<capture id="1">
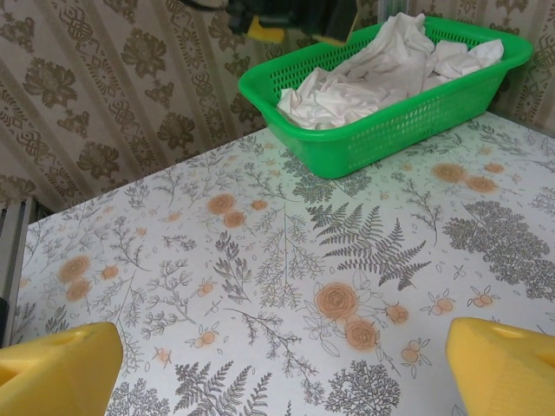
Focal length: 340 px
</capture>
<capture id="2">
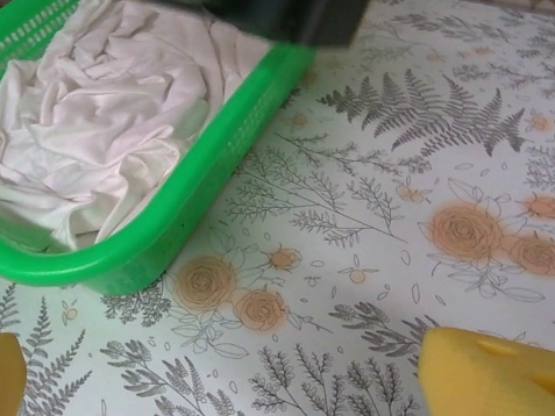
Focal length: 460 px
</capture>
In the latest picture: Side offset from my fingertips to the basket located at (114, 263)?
Close to 0.047 m left.
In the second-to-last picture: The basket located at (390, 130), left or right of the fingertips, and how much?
Around 0.141 m right.
